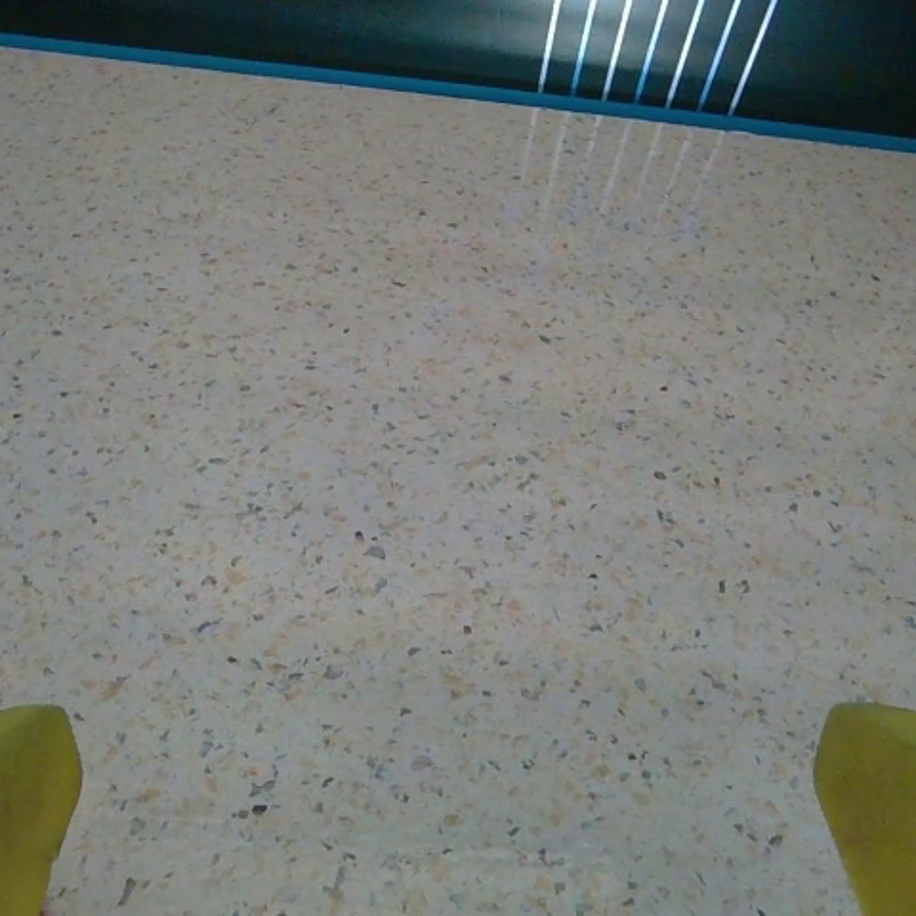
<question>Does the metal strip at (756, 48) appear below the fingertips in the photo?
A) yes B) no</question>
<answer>B</answer>
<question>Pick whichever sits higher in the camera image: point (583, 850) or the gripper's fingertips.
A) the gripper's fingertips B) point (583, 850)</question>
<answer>A</answer>
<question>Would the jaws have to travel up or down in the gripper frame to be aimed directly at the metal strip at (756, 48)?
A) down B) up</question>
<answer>B</answer>
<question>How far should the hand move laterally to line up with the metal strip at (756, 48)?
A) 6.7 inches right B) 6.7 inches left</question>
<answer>A</answer>
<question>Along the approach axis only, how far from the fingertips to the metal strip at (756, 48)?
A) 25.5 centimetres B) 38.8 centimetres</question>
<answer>B</answer>
